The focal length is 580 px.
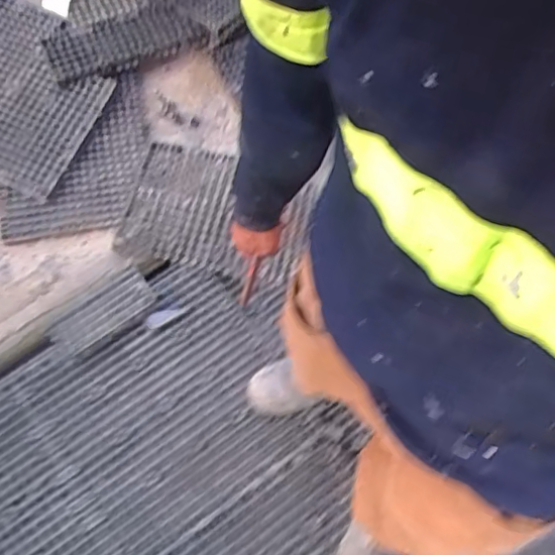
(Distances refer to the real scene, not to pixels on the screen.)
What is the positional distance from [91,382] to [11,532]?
1.066 feet

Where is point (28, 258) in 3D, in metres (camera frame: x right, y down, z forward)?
(-0.597, -0.045, 1.399)

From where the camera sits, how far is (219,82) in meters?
1.494

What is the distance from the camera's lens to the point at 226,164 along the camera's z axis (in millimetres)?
1357

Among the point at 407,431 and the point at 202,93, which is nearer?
the point at 407,431

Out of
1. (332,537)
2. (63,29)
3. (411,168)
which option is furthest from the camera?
(63,29)

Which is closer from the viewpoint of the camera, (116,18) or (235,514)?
(235,514)

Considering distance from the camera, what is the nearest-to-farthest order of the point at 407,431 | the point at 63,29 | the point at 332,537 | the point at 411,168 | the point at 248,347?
the point at 411,168 < the point at 407,431 < the point at 332,537 < the point at 248,347 < the point at 63,29

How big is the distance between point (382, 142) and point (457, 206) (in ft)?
0.175

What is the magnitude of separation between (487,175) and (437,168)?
29 millimetres

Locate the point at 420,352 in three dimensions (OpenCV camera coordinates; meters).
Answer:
(0.089, 0.047, 0.365)

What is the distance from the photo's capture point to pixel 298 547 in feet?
3.859

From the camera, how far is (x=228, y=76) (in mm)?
1498

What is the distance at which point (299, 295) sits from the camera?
2.030 feet

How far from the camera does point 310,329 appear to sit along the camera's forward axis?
1.918 ft

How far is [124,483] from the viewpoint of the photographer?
1205 millimetres

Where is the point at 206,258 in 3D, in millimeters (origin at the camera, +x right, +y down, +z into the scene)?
(-159, -42, 1302)

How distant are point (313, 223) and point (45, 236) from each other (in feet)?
3.520

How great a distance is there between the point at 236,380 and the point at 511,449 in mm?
878

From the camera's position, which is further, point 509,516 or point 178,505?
point 178,505

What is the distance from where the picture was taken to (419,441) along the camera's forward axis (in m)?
0.494

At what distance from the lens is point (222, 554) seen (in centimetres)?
116.9

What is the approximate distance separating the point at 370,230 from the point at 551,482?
267mm
